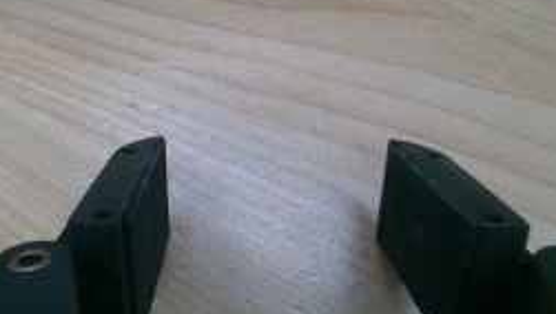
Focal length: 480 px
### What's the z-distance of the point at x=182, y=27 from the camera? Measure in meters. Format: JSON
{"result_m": 0.138}

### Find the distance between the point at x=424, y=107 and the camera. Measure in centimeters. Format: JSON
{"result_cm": 13.0}

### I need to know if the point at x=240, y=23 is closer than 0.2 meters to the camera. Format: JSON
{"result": true}

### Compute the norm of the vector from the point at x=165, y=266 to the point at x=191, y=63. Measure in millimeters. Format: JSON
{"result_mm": 57}

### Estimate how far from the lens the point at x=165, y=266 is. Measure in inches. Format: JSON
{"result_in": 4.0}

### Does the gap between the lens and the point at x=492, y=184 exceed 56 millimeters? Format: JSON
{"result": true}

